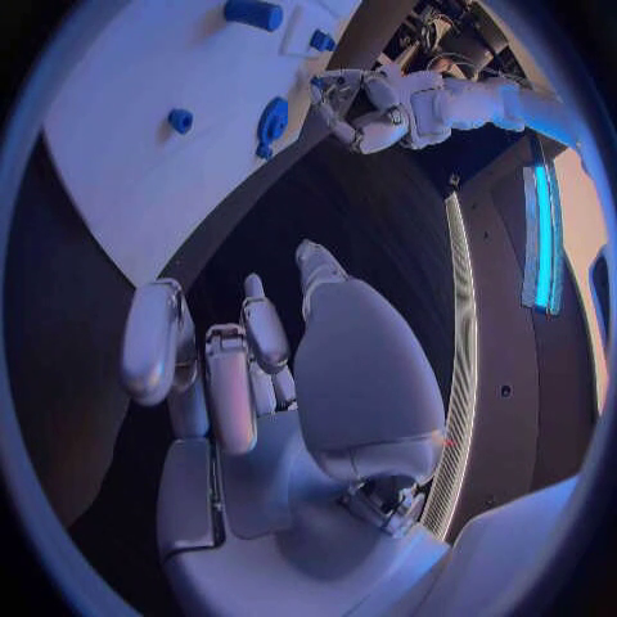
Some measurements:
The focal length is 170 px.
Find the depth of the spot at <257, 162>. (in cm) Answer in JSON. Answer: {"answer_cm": 25.3}
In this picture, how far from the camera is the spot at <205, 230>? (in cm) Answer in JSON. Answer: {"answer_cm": 23.3}
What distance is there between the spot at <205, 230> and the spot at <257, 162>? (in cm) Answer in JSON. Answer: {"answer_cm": 12.9}
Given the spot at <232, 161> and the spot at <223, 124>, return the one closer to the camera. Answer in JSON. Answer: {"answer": "spot at <223, 124>"}
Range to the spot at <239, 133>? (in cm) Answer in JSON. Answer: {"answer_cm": 15.9}
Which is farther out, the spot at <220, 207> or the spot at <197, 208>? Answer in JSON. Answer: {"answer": "spot at <220, 207>"}
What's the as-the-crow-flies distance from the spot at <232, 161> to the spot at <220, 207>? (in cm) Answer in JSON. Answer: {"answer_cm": 7.0}
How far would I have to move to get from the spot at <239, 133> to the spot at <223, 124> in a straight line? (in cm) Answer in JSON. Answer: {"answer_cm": 4.0}
